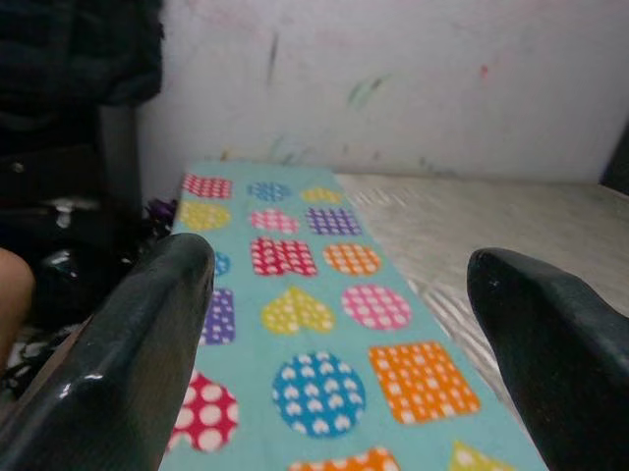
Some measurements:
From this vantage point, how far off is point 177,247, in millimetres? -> 86 mm.
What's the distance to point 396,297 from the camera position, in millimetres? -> 763 mm.
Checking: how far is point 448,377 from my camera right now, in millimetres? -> 600 mm.
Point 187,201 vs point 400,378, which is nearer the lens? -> Point 400,378.
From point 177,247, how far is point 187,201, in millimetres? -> 935 mm.
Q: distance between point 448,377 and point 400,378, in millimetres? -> 77 mm.
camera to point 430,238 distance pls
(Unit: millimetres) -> 1018 mm.
